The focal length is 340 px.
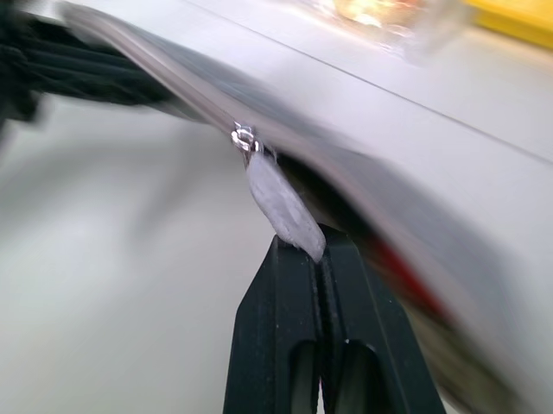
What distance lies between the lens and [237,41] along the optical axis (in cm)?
34.7

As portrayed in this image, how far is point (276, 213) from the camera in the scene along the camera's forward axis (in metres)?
0.078

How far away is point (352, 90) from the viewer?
0.298 m

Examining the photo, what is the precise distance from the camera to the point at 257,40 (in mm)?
348

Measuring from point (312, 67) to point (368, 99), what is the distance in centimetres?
6.7

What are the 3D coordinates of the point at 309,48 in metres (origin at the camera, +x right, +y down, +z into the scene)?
(0.038, -0.159, 0.340)

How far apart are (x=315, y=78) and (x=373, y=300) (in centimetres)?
28.0

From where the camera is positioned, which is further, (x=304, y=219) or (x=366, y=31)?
(x=366, y=31)

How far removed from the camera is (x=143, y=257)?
18.9 cm

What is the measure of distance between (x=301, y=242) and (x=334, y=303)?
0.015 meters

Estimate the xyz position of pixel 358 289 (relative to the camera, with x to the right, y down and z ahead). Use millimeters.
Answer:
(16, 16, 65)

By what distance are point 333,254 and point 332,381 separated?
0.024 m

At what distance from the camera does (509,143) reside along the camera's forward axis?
26.1cm

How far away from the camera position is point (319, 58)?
330mm

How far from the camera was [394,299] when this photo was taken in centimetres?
6.5

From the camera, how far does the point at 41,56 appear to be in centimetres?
12.7

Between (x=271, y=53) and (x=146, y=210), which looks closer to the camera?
(x=146, y=210)

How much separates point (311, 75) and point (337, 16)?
0.316 ft

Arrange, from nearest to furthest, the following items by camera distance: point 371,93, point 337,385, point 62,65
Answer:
point 337,385, point 62,65, point 371,93

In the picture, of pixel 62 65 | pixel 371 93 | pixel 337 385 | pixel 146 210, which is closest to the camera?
pixel 337 385

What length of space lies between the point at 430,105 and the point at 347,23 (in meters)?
0.136

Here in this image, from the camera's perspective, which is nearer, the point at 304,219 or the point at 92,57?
the point at 304,219

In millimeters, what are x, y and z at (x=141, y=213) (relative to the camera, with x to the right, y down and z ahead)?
(-79, 4, 205)
